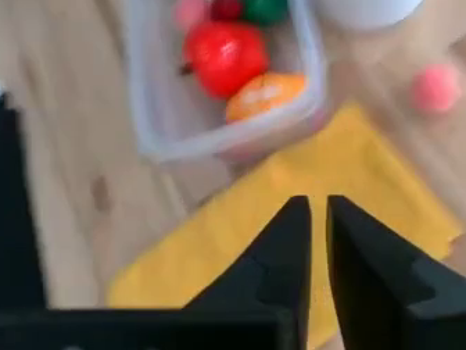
### Looking from the camera, should the label 'the round pink toy fruit seen at (434, 85) is on the right of the red pepper seen at (225, 57)' be rejected?
no

### To shrink the gap between the red pepper seen at (225, 57) and the round pink toy fruit seen at (434, 85), which way in the picture should the red pepper seen at (225, 57) be slid, left or right?
right

### Which side of the image centre is crowded by the yellow cloth seen at (343, 163), left or right?
right

